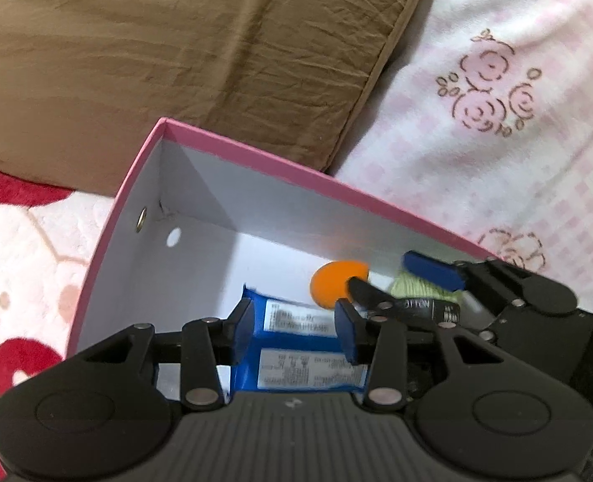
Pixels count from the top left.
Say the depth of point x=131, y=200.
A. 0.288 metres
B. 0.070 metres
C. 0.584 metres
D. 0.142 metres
D. 0.142 metres
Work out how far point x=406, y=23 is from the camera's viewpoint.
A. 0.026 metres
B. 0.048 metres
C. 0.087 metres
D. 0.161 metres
D. 0.161 metres
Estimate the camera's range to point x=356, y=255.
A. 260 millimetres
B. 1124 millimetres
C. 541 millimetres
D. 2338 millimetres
A. 260 millimetres
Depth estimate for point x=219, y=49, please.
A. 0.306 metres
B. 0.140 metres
B. 0.140 metres
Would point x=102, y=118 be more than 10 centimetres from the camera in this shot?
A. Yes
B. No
A. Yes
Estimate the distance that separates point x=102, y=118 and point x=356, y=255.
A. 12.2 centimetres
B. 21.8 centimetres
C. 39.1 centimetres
B. 21.8 centimetres
